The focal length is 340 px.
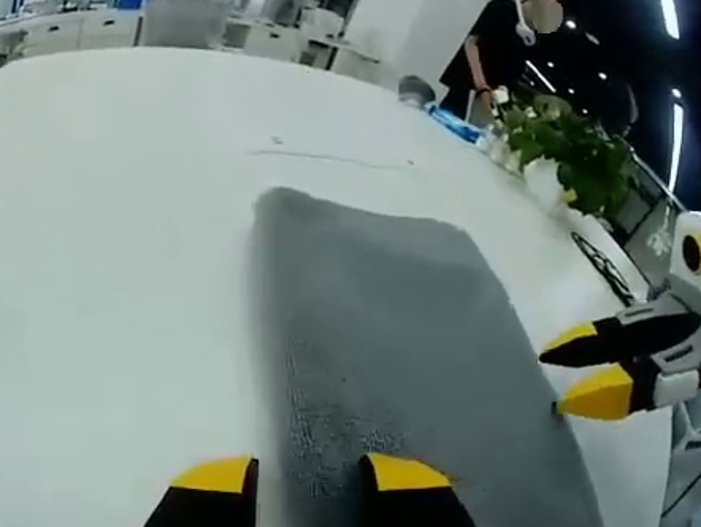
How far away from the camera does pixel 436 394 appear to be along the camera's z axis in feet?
0.502

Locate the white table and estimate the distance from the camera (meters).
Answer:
[34, 270], 0.124 meters

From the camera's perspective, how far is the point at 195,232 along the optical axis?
0.641ft

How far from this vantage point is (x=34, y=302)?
0.369 ft

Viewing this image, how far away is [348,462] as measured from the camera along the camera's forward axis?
114 millimetres

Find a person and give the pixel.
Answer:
[501, 54]

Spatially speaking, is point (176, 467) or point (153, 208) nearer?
point (176, 467)

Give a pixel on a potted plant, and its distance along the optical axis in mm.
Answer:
[563, 143], 650 mm

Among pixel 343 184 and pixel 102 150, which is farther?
pixel 343 184

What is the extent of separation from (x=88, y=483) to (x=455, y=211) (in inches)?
16.57

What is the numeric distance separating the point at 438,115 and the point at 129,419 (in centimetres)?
105.6

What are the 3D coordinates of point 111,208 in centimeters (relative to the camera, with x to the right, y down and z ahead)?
(-15.5, -4.2, 18.1)

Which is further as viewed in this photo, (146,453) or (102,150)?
(102,150)

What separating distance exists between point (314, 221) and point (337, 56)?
3944mm

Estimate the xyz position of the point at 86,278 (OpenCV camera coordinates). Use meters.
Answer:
(-0.138, 0.003, 0.138)

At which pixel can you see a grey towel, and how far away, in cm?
(398,332), 17.4 cm

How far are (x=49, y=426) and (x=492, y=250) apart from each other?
409 mm

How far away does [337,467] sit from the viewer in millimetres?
111

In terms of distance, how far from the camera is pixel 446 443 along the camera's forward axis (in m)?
0.134

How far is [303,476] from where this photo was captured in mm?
105

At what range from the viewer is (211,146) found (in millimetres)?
286
